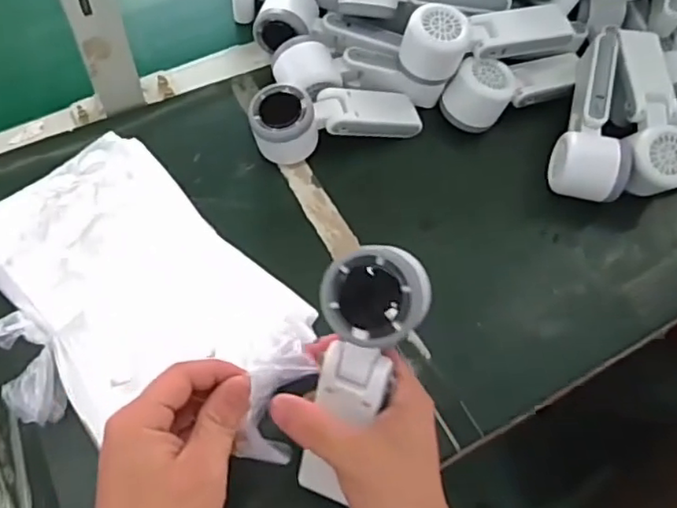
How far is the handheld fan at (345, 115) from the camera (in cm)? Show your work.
Edges: (251, 134), (406, 97)
Actual size ≈ 15.0 cm
Apparent size = √((406 - 251)² + (134 - 97)²) = 159 px
Focal length ≈ 620 px
Depth = focal length · actual size / apparent size = 620 · 15.0 / 159 = 58.5 cm
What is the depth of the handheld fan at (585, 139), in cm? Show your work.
Edges: (616, 31), (568, 198)
Actual size ≈ 16.9 cm
Apparent size = √((616 - 568)² + (198 - 31)²) = 174 px
Depth = focal length · actual size / apparent size = 620 · 16.9 / 174 = 60.2 cm
